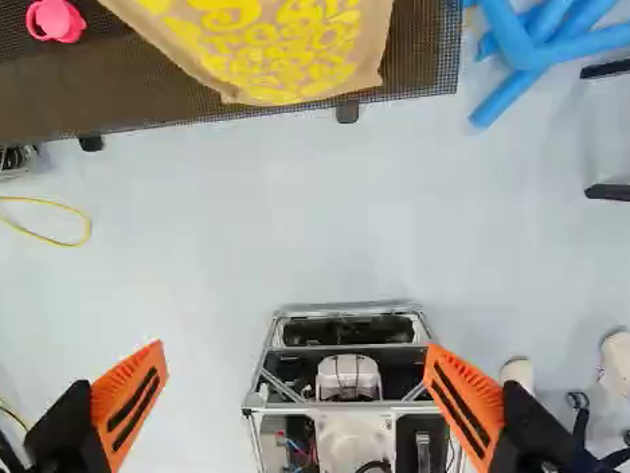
| camera range to the surface at (57, 159) | 115.3 centimeters. |
| closer to camera (the surface at (157, 437) vs the surface at (499, 164)) | The surface at (499, 164). |
| estimated depth of the surface at (218, 2) | 23.6 centimeters. |
